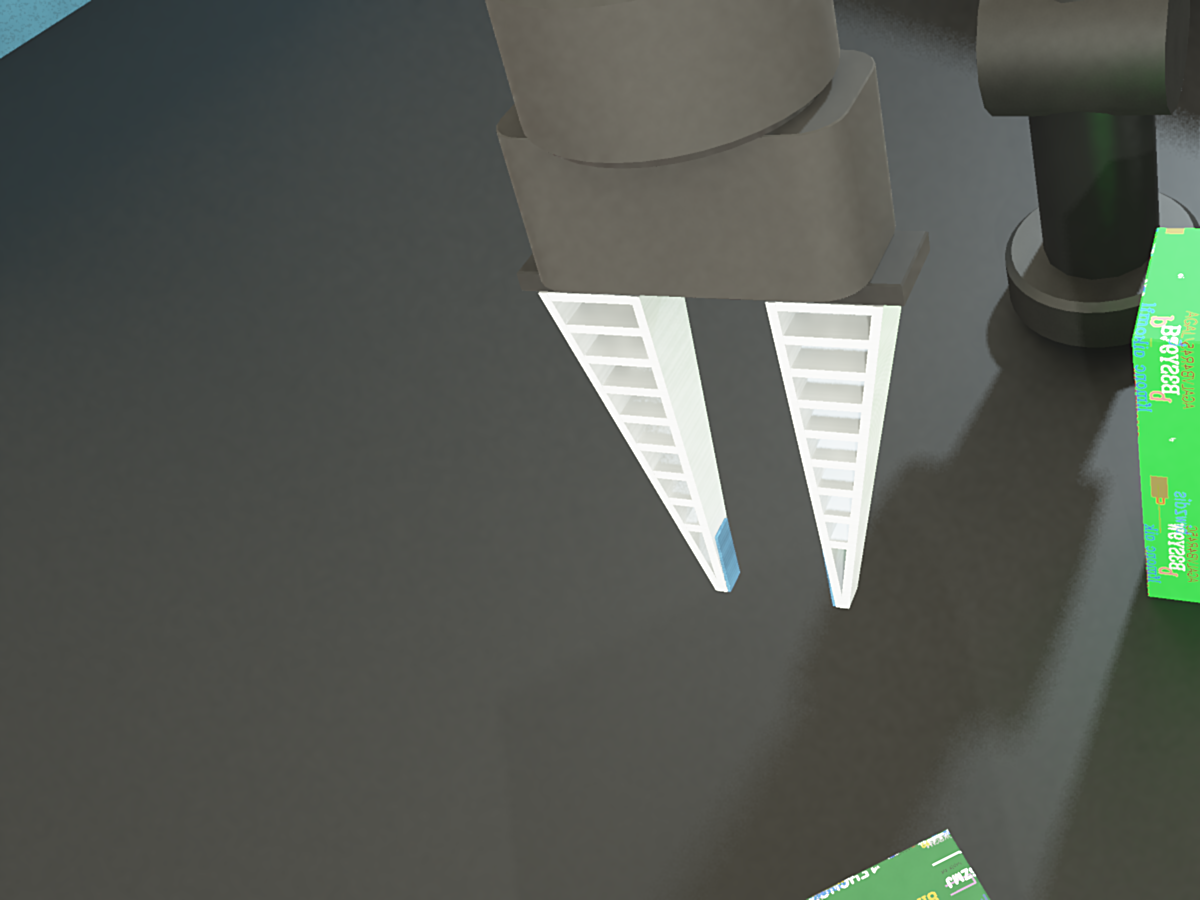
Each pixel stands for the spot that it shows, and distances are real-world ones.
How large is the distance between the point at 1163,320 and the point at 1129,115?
0.191m

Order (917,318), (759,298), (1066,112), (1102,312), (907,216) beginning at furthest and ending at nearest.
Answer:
(907,216) → (917,318) → (1102,312) → (1066,112) → (759,298)

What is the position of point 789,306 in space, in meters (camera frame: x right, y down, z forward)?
(0.045, -0.034, 0.347)

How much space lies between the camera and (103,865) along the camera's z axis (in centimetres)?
79.9

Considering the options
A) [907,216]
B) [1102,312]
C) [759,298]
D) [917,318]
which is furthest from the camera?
[907,216]

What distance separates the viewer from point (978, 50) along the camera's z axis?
0.724 m

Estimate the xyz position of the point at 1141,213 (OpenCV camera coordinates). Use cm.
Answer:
(28.9, -12.6, 78.7)

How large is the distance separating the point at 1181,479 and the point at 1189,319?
0.087 metres

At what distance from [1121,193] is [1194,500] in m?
0.199

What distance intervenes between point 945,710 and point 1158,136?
433 millimetres

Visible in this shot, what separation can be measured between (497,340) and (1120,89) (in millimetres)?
438

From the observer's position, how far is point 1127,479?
764 millimetres

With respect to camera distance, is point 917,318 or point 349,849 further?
point 917,318

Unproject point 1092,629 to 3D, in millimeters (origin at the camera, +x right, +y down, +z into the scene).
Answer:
(238, 87, 713)

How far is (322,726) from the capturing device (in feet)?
2.681

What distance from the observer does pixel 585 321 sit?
380 mm

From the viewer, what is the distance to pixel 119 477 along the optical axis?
1.017m

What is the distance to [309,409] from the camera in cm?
100.4

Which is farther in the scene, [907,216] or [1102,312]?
[907,216]

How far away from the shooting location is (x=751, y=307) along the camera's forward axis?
3.077ft

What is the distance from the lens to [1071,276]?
823mm

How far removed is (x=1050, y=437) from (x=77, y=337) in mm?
743

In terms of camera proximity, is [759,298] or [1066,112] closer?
[759,298]
